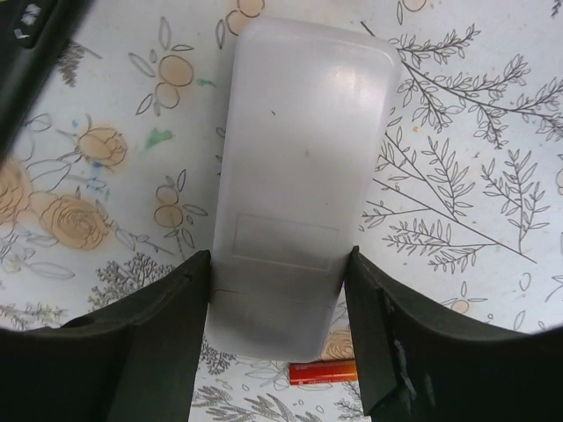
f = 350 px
- camera-to-remote control near 26,61 distance: 0.116 meters.
- depth of the spot at 181,38: 0.125 meters.
- camera-to-spot at 171,153 distance: 0.142 meters.
- range to the spot at 546,39: 0.127 meters.
- farthest of the spot at 549,291 and the spot at 540,148: The spot at 549,291.
